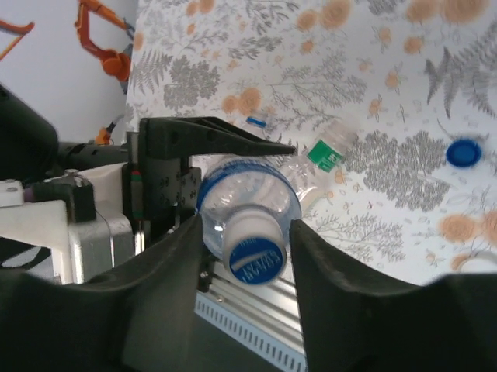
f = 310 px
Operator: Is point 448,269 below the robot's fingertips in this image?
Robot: Yes.
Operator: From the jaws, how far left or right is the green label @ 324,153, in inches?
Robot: Around 3.6 inches to the right.
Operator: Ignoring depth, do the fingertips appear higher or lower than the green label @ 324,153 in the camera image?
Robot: In the camera image, the fingertips appear lower than the green label @ 324,153.
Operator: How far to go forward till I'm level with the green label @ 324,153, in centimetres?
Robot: Something like 18.3 centimetres.
